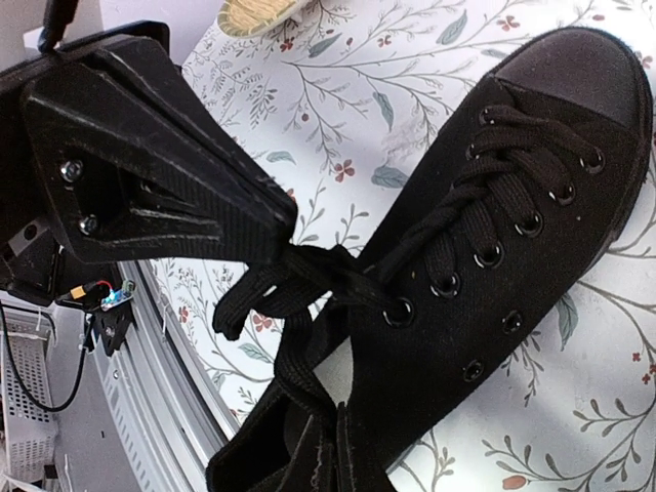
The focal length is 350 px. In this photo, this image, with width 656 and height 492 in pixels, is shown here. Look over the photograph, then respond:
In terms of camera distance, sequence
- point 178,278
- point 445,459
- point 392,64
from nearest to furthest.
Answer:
point 445,459 → point 392,64 → point 178,278

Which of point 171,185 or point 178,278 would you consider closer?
point 171,185

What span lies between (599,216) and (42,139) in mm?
167

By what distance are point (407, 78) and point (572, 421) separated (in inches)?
7.99

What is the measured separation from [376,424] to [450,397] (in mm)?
25

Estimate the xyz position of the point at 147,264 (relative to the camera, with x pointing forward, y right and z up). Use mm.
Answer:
(321, -185, -21)

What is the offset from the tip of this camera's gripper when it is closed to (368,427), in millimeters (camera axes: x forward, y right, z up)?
(7, 11, -6)

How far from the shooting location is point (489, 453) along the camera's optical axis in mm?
121

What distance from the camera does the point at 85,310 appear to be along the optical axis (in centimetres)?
33.6

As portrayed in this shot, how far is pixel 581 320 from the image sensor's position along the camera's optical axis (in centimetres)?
11.5

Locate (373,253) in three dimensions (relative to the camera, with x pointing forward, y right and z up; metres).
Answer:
(0.143, 0.018, -0.004)

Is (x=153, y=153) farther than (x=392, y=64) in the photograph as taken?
No

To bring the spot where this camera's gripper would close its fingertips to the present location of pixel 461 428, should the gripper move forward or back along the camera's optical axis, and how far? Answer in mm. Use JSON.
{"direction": "forward", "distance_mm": 38}

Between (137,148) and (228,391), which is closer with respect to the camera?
(137,148)

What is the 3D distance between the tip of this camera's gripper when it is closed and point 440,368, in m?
0.036

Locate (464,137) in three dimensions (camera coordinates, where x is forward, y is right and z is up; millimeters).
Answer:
(129, 55, 43)

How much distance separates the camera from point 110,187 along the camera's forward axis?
3.69 inches

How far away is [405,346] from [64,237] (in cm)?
11.8

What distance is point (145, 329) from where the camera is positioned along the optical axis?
0.964 feet

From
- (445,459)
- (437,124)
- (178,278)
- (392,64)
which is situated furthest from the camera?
(178,278)

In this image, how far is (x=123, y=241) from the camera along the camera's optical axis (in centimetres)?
9.5

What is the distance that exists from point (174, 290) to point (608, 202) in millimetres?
298

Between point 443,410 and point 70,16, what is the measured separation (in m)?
0.173

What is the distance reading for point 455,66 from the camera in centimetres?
17.8

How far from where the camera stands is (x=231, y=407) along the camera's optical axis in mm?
209

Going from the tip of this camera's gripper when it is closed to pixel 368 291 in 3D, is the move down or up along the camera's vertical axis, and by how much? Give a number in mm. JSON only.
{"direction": "up", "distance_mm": 39}

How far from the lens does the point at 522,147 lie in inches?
4.10
